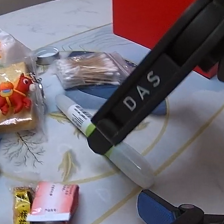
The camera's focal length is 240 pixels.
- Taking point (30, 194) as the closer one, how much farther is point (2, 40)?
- 11.8 cm
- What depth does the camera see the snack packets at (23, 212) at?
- 14.4 cm
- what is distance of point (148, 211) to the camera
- 12.2 cm
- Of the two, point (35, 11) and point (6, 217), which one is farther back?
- Point (35, 11)
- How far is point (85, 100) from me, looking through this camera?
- 27.4 cm
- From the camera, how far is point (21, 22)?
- 50.1 cm
